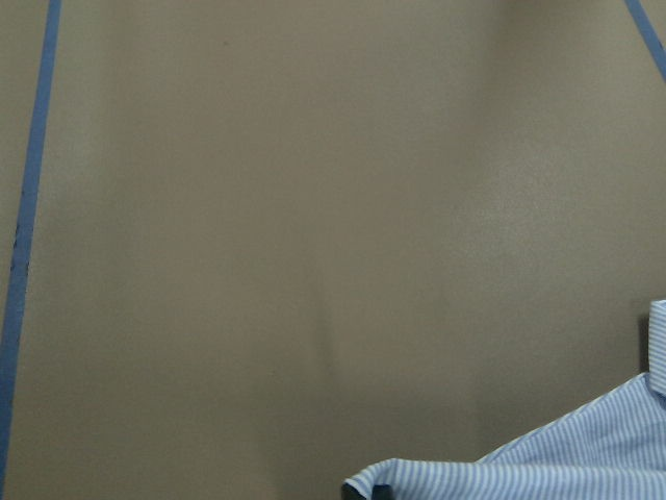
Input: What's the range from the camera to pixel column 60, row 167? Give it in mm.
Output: 285 mm
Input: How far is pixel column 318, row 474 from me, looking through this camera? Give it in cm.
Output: 21.9 cm
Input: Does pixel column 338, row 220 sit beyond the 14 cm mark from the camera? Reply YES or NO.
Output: YES
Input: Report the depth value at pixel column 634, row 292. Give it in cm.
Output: 24.8 cm
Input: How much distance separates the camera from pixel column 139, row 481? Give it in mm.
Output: 220 mm
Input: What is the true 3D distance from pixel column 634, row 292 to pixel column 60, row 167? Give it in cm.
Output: 32.5 cm
